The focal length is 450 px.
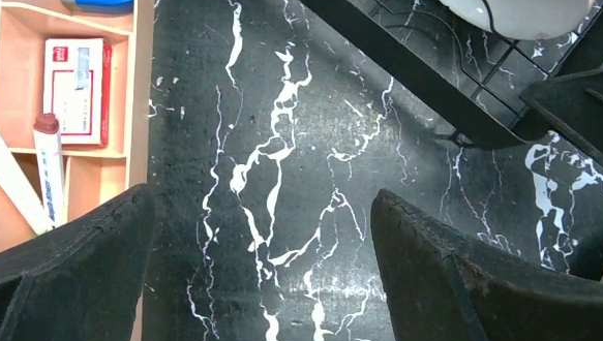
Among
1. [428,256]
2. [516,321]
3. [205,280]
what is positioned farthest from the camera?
[205,280]

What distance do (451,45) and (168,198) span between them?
23.6 cm

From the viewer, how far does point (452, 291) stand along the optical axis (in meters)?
0.089

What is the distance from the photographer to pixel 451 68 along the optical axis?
13.11 inches

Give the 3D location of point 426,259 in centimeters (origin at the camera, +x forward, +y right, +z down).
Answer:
(10.3, 2.8, 2.0)

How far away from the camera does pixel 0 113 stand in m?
0.231

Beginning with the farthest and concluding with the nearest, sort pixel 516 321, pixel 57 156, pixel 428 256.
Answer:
1. pixel 57 156
2. pixel 428 256
3. pixel 516 321

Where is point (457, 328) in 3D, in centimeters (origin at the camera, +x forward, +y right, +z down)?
(8.8, 2.9, 2.9)

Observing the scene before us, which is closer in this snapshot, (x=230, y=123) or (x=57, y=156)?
(x=57, y=156)

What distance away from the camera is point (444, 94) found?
274mm

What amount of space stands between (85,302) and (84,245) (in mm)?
12

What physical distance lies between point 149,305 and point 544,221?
0.947ft

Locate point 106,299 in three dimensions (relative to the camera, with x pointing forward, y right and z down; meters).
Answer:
(0.105, -0.047, 0.031)

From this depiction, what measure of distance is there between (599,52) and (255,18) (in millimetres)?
240

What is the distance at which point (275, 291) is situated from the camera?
0.321m

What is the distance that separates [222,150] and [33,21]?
0.145m

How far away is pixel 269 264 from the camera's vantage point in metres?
0.321

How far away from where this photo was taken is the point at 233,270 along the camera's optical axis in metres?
0.319

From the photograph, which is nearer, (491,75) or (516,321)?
(516,321)

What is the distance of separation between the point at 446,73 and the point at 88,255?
297mm

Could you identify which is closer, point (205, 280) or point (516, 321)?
point (516, 321)

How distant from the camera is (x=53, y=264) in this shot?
0.080m

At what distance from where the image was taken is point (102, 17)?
1.016 ft
